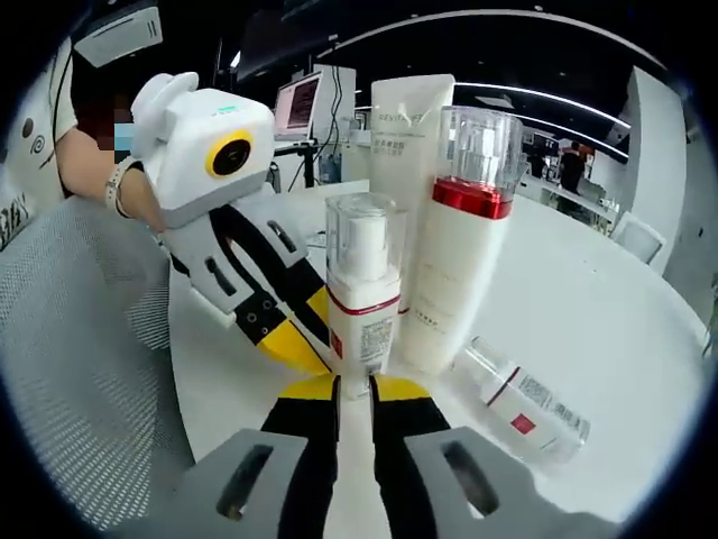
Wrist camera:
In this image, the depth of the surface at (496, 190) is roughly 0.091 m.
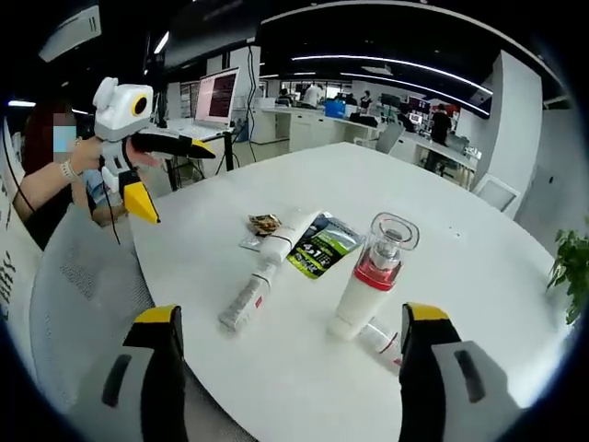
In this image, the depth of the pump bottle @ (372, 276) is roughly 0.141 m.
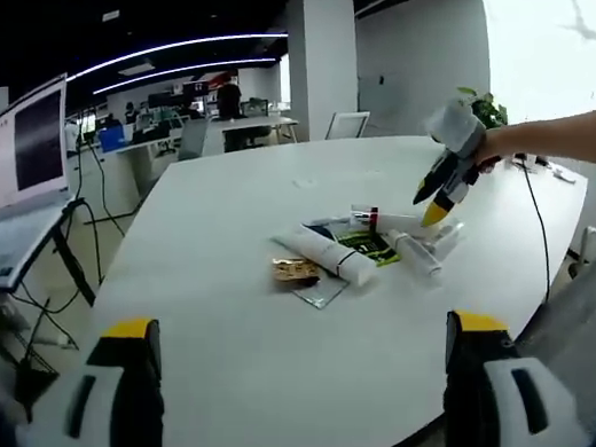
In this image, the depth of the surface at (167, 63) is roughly 4.353 m.
